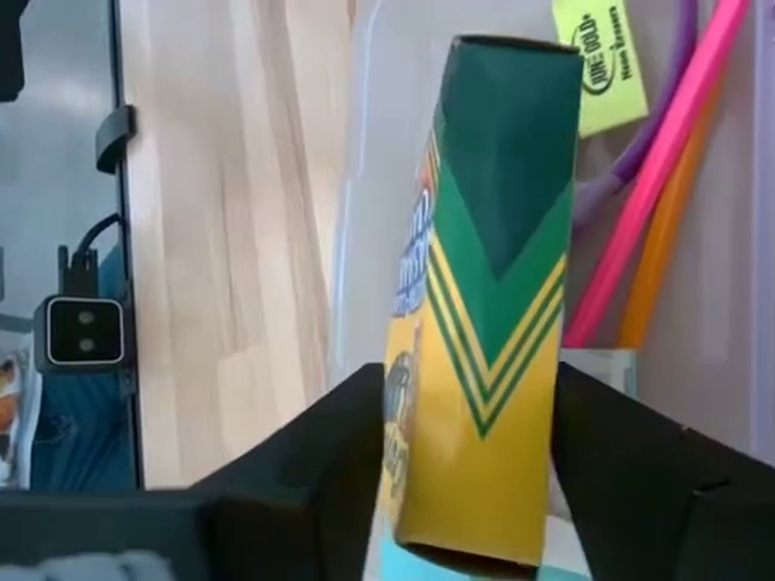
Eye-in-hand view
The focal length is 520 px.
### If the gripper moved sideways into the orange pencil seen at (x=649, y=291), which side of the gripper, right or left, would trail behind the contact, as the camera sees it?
left

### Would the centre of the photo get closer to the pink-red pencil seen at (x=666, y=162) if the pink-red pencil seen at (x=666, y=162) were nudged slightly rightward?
no

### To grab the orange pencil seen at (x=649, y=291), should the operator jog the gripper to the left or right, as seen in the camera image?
right

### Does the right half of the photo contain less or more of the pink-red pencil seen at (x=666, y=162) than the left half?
more

